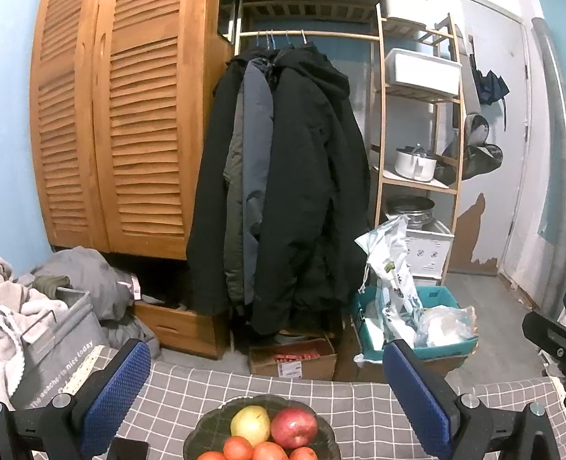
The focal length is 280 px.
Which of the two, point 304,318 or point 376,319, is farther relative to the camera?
point 304,318

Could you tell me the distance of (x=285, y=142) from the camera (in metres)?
0.63

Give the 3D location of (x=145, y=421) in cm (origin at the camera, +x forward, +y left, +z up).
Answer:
(37.9, 25.1, -34.7)

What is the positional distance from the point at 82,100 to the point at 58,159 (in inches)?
9.81

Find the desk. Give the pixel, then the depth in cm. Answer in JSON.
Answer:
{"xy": [381, 413], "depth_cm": 41.1}

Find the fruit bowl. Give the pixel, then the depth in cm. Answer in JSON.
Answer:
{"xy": [260, 458], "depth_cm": 30.4}

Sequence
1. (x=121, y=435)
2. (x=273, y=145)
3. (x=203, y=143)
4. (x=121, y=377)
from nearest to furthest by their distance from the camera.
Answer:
1. (x=121, y=377)
2. (x=121, y=435)
3. (x=273, y=145)
4. (x=203, y=143)

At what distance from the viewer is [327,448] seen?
332 mm

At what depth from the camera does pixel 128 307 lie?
91.8cm

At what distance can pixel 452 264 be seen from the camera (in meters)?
1.71

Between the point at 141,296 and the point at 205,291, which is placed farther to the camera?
the point at 141,296

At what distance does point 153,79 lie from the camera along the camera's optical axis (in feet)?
2.09

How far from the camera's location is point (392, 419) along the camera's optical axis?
0.40 m

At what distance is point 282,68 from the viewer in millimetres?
632

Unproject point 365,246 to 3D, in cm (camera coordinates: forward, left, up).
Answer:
(63.7, -19.2, -3.5)

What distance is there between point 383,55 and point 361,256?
25.81 inches

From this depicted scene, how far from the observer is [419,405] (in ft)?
0.23

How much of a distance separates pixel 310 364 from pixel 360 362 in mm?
236

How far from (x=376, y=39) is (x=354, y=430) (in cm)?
105.7
